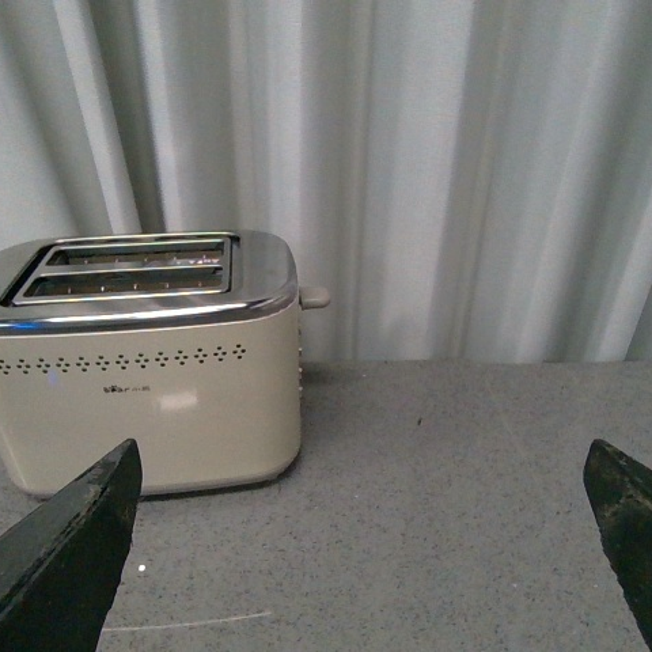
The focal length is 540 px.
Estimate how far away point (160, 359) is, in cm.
37.1
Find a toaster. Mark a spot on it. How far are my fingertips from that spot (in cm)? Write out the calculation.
Where the fingertips would meet: pixel (350, 453), depth ≈ 10.0 cm
Toaster: pixel (129, 381), depth ≈ 37.7 cm
Ahead = object depth − fingertip depth = 37.7 − 10.0 = 27.7 cm
Right of the fingertips ≈ -13.2 cm
Down from the fingertips ≈ 1.1 cm
Distance = √(ahead² + right² + down²) = √(27.7² + (-13.2)² + 1.1²) = 30.7 cm
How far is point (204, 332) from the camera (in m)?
0.365
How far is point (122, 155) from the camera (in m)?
0.531
